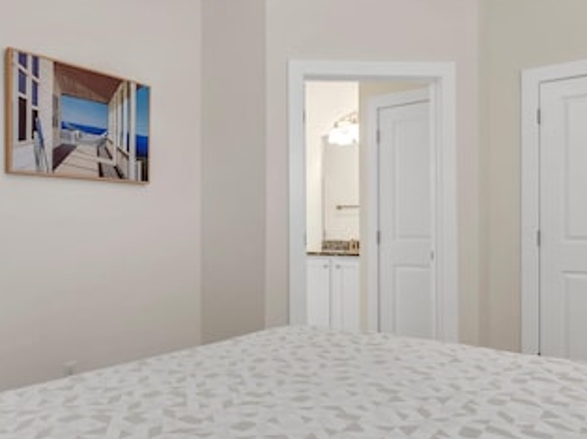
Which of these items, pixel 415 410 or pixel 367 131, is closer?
pixel 415 410

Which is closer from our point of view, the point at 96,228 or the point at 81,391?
the point at 81,391

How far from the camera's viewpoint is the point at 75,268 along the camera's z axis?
8.14ft

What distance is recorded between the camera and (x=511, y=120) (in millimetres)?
3389

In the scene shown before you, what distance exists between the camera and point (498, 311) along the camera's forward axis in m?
3.44

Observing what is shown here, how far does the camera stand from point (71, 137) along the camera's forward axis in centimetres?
245

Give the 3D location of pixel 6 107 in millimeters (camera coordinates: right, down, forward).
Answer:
(-1244, -484, 2158)

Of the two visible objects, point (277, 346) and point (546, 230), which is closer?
point (277, 346)

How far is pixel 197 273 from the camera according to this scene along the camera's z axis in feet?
10.5

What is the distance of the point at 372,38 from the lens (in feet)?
10.2

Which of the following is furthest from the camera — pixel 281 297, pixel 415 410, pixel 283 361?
pixel 281 297

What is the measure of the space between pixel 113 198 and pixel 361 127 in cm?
211

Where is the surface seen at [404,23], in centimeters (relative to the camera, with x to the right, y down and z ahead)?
(61, -112, 315)

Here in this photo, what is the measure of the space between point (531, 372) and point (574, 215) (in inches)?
81.2

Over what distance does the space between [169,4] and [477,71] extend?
1.82 m

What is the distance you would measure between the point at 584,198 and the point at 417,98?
1.22 m

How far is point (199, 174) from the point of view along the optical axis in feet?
10.6

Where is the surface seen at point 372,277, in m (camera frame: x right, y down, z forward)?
(0.55, 0.43, 4.03)

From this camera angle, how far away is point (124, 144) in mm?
2718

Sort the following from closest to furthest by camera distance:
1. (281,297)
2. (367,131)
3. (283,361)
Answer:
(283,361)
(281,297)
(367,131)

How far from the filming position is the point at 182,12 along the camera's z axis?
3.12 m

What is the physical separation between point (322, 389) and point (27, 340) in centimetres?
161

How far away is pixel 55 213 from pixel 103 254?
35 cm
